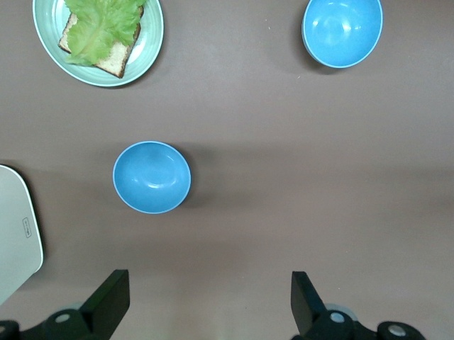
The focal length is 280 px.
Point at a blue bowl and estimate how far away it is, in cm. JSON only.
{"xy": [152, 173], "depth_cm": 52.7}
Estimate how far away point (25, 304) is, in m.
0.589
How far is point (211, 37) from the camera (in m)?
0.481
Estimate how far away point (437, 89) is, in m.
0.539
